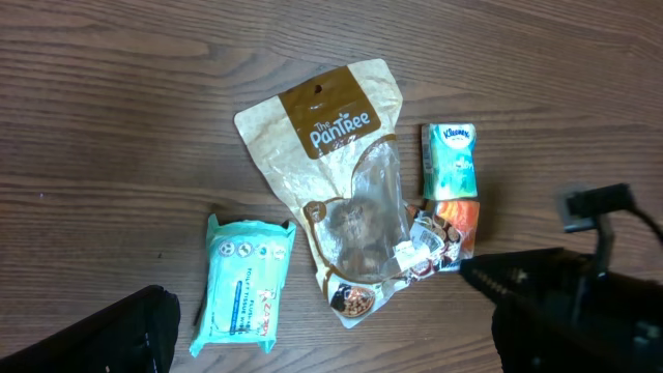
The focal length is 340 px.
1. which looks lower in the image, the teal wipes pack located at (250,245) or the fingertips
The fingertips.
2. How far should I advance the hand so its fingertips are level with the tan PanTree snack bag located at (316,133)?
206 millimetres.
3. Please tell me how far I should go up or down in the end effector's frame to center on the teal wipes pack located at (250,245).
102 millimetres down.
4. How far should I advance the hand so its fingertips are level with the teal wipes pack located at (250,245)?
171 millimetres.
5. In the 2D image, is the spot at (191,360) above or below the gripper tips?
Below.
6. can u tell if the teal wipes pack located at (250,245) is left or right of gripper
Left.
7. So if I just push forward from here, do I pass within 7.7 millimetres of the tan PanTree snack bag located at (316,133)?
Nope.
